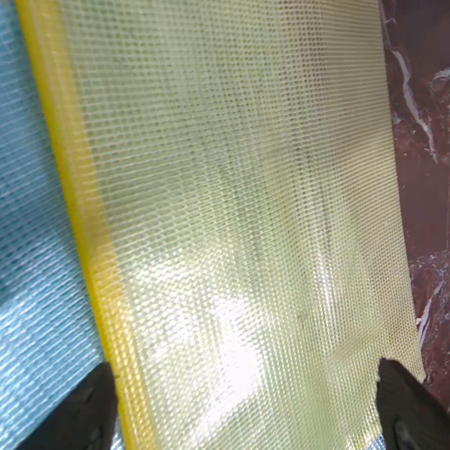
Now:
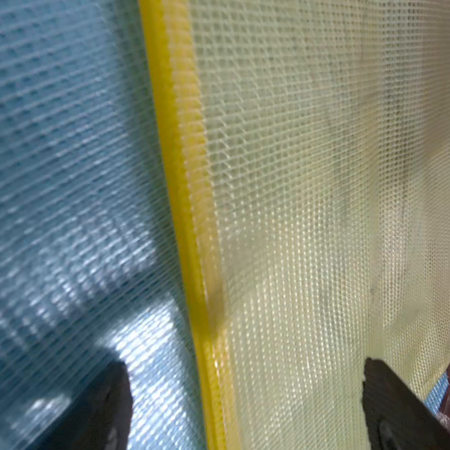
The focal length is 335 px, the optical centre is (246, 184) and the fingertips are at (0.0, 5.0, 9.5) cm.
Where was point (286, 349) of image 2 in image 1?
[202, 370]
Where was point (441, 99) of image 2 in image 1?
[359, 145]
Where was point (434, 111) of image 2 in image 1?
[352, 156]
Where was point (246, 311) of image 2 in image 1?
[153, 336]
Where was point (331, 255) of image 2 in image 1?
[244, 286]
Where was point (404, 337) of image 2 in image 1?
[354, 363]
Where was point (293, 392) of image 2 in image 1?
[214, 411]
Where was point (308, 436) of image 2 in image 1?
out of view
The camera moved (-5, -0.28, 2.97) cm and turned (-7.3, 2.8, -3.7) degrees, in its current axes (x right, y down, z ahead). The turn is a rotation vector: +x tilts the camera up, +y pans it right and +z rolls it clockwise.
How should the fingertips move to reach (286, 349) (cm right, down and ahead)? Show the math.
In image 1: (202, 370)
Lens distortion: small
Corrected for the turn = (202, 370) rotated by (7.3, -2.8, 3.7) degrees = (178, 315)
Parallax in x = 178 - 286 = -108 px
Pixels from centre = 178 - 246 = -68 px
Depth = (focal length × move right - pixels from centre × move ahead) / parallax = (335 × (-5) - (-68) × 2.97) / (-108) = (-1675 - (-201.96)) / (-108) = -1473.04 / (-108) = 13.6 cm
Right of the camera ≈ 1.6 cm
Down from the camera ≈ 6.3 cm
Offset = (right, down, depth) - fingertips = (1.6, 6.3, 13.6) - (0.0, 5.0, 9.5) = (1.6, 1.3, 4.1) cm
If I closed now, would that point be between the fingertips? no
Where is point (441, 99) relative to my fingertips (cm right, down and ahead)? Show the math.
In image 1: (359, 145)
Lens distortion: small
Corrected for the turn = (359, 145) rotated by (7.3, -2.8, 3.7) degrees = (347, 109)
Parallax in x = 347 - 441 = -94 px
Pixels from centre = 347 - 246 = 101 px
Depth = (focal length × move right - pixels from centre × move ahead) / parallax = (335 × (-5) - 101 × 2.97) / (-94) = (-1675 - 299.97) / (-94) = -1974.97 / (-94) = 21.0 cm
Right of the camera ≈ 12.2 cm
Down from the camera ≈ -5.0 cm
Offset = (right, down, depth) - fingertips = (12.2, -5.0, 21.0) - (0.0, 5.0, 9.5) = (12.2, -10.0, 11.5) cm
If I closed now, would that point be between the fingertips? no
